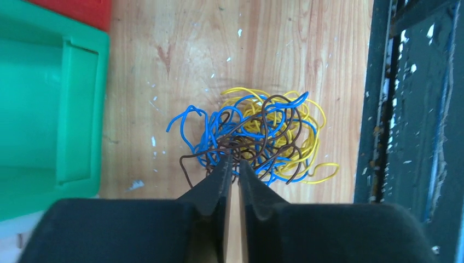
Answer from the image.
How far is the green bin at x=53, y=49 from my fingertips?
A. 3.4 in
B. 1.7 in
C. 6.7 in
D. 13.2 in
C.
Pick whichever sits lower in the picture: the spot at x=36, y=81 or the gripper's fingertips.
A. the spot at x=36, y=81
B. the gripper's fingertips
B.
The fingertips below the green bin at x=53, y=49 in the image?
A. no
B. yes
B.
